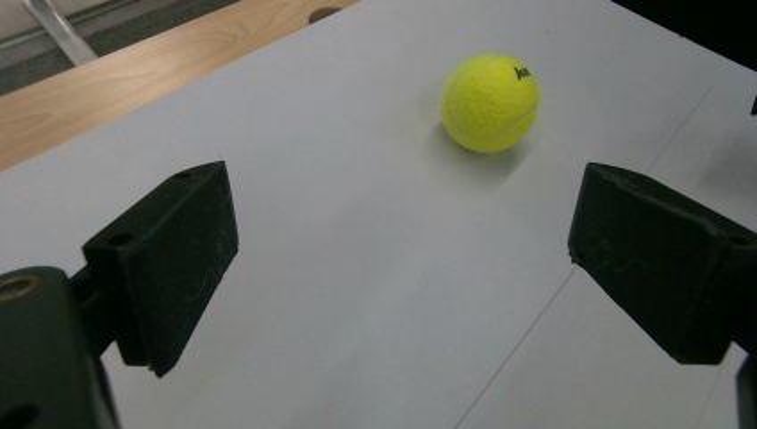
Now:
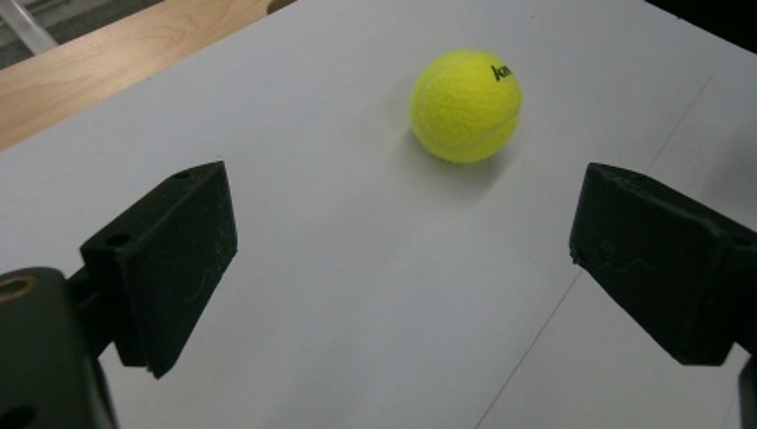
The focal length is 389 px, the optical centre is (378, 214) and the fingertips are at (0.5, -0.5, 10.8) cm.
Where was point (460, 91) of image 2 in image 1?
[486, 87]
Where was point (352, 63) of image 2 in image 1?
[386, 67]
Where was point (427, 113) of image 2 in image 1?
[457, 106]
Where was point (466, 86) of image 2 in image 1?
[492, 83]
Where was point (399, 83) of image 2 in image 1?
[428, 84]
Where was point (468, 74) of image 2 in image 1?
[494, 73]
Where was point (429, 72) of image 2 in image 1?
[459, 71]
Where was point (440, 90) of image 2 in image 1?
[469, 86]
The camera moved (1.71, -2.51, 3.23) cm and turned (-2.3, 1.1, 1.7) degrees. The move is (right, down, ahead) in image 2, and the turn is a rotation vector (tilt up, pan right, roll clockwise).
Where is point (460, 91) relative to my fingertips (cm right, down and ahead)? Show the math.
In image 1: (486, 87)
Lens distortion: small
Without the rotation = (486, 87) rotated by (2.3, -1.1, -1.7) degrees = (475, 67)
Parallax in y = 67 − 91 = -24 px
Pixels from centre = 67 − 214 = -147 px
Depth = (focal length × move down − pixels from centre × move ahead) / parallax = (389 × (-2.51) − (-147) × 3.23) / (-24) = (-976.39 − (-474.81)) / (-24) = -501.58 / (-24) = 20.9 cm
Right of the camera = (x − centre x) × depth / focal length = (460 − 378) × 20.9 / 389 = 4.4 cm
Down from the camera = (y − centre y) × depth / focal length = (91 − 214) × 20.9 / 389 = -6.6 cm
Offset = (right, down, depth) − fingertips = (4.4, -6.6, 20.9) − (0.5, -0.5, 10.8) = (3.9, -6.1, 10.1) cm
If I closed now, would that point be between the fingertips? no
